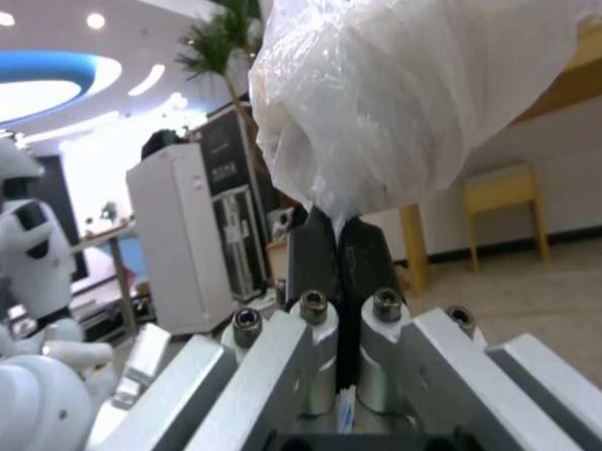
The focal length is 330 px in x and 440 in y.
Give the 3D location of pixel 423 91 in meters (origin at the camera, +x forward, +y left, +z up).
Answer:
(0.118, -0.044, 0.036)

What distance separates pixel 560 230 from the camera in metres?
1.851

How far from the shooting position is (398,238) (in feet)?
7.429

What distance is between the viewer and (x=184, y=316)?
2.366 m

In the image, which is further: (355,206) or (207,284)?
(207,284)

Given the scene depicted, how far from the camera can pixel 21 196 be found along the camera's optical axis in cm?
135.6

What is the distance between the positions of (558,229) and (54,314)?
8.418ft

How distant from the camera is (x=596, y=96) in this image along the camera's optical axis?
170.5 centimetres

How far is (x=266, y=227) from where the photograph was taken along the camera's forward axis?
295.5 cm

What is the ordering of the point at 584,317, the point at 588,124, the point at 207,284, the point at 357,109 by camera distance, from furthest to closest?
1. the point at 207,284
2. the point at 588,124
3. the point at 584,317
4. the point at 357,109

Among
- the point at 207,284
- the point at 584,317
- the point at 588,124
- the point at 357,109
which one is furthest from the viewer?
the point at 207,284

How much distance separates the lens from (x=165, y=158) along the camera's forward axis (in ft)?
7.456

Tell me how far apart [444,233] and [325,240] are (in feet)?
7.329

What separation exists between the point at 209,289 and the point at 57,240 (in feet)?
3.336

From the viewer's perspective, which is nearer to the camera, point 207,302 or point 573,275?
point 573,275

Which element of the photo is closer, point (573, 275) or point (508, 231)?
point (573, 275)

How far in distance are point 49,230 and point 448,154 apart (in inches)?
60.85

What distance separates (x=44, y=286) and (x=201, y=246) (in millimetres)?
1033

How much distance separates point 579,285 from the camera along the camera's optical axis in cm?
139.4

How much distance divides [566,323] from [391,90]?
1.460 m

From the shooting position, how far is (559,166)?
1815mm

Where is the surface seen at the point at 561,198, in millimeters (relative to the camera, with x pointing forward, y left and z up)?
(1831, -1434, 113)

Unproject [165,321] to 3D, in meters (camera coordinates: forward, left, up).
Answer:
(2.476, 1.017, -0.536)
